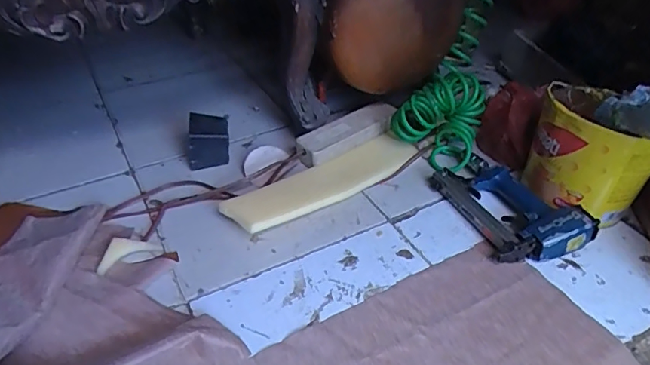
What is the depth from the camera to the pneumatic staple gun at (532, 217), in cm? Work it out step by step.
Opposite edges: (434, 172), (578, 249)
Actual size parallel to the image plane ≈ 23.6 cm
Size in pixels = √((578 - 434)² + (249 - 172)²) = 163 px
Focal length ≈ 480 px
Depth = focal length · actual size / size in pixels = 480 · 23.6 / 163 = 69.5 cm
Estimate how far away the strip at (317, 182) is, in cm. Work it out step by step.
Opposite edges: (234, 220), (414, 146)
Actual size parallel to the image plane ≈ 30.1 cm
Size in pixels = √((414 - 234)² + (220 - 146)²) = 195 px
Depth = focal length · actual size / size in pixels = 480 · 30.1 / 195 = 74.1 cm
